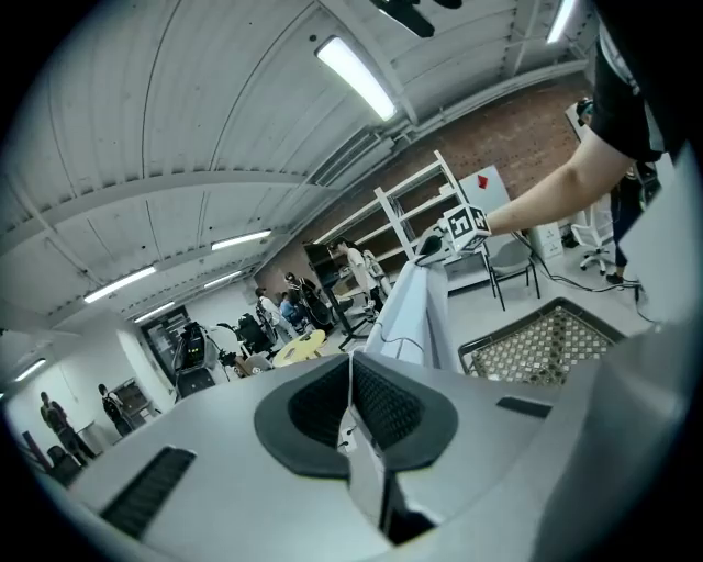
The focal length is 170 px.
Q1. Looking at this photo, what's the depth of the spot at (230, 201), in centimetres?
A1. The camera is 200.2 cm from the spot at (230, 201).

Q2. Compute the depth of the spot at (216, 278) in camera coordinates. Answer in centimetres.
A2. 376.0 cm from the camera.

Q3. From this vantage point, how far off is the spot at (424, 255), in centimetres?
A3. Looks like 41.8 cm.

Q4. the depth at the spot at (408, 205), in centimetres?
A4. It's roughly 265.5 cm from the lens.

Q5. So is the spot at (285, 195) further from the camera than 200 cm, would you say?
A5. Yes.

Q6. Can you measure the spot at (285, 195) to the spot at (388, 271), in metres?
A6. ~2.474 m

